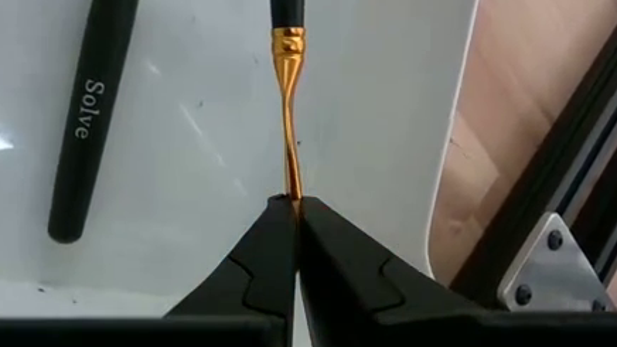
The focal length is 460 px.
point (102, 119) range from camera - 12.6 cm
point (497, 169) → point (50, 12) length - 20.7 cm
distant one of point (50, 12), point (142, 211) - point (142, 211)
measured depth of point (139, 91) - 13.8 cm
